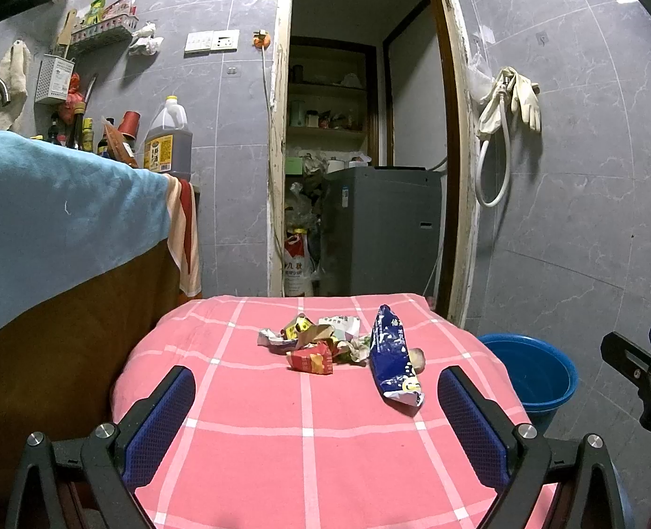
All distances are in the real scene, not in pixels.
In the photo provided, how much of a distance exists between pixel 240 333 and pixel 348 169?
105.6 cm

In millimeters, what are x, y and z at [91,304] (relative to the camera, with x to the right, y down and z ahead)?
(-243, 37, 225)

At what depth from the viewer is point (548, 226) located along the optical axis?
73.7 centimetres

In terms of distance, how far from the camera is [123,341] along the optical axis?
0.969 ft

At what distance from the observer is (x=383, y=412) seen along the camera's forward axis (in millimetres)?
247

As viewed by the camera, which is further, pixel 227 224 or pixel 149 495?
pixel 227 224

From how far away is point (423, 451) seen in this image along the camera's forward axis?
0.198 meters

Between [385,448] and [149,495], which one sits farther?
[385,448]

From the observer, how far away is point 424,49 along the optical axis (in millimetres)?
1327

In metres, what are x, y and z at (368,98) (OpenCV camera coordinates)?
(0.345, -1.324, 1.999)

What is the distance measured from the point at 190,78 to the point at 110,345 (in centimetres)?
81.2

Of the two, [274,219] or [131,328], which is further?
[274,219]

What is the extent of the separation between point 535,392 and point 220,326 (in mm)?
690

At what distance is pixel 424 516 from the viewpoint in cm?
13.3

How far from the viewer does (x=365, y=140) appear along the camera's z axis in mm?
2108

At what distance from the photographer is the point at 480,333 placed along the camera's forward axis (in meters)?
1.073

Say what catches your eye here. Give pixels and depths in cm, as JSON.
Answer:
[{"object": "pink cloth", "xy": [312, 462], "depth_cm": 18.8}, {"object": "blue wrapper", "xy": [395, 362], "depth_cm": 30.1}]

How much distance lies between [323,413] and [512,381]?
57.3 centimetres
